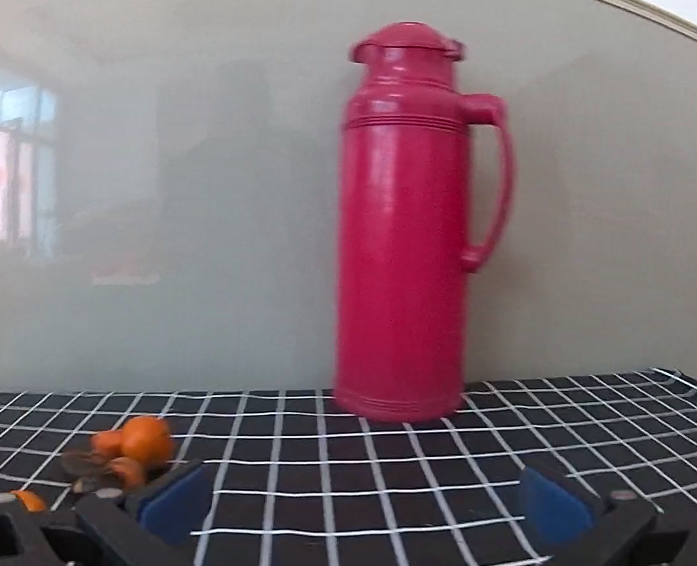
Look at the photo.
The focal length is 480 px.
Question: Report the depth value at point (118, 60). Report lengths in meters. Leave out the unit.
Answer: 0.494

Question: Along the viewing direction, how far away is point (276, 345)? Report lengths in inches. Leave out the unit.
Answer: 21.6

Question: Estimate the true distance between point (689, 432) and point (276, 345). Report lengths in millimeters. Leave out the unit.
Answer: 463

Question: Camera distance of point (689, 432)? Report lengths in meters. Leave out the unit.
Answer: 0.388

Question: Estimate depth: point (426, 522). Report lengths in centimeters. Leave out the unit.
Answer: 28.1

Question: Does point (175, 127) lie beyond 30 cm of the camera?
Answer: yes

